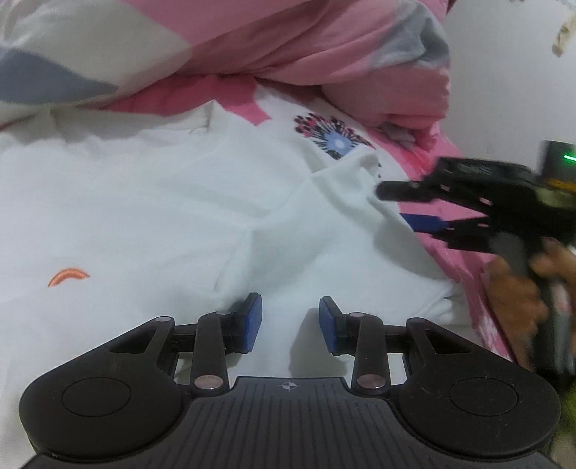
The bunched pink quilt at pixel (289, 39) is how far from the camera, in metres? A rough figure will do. 0.29
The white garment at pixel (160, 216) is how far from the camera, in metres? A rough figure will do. 0.15
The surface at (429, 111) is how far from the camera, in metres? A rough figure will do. 0.37
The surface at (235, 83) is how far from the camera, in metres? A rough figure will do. 0.31
